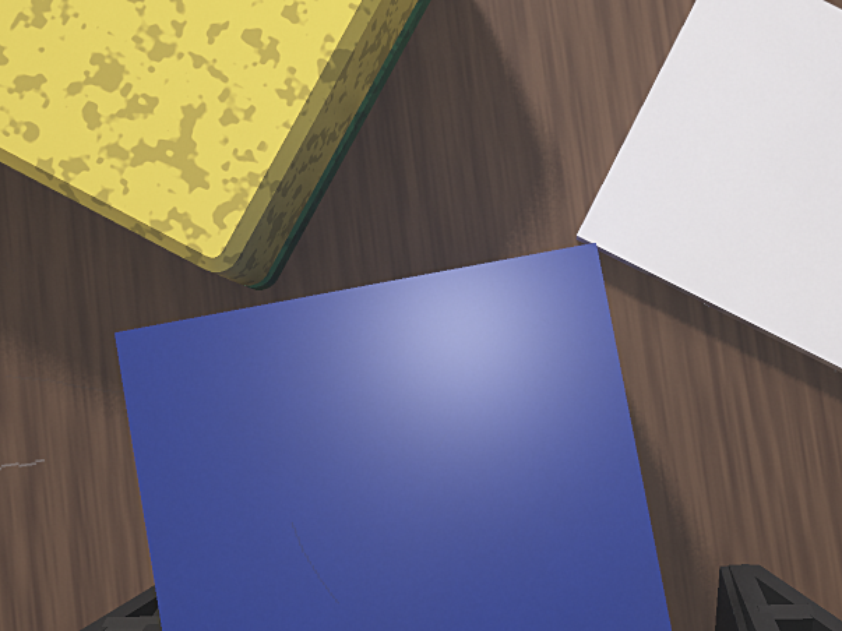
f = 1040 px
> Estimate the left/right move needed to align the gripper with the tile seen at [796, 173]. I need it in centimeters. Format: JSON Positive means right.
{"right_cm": 5.8}
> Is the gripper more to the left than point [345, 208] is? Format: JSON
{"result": false}
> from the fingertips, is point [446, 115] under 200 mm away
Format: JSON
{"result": true}
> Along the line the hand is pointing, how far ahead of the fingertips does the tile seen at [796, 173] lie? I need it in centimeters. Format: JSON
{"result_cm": 4.5}
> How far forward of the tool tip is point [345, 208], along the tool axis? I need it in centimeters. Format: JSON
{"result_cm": 4.8}
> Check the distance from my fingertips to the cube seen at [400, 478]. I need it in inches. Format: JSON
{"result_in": 1.9}
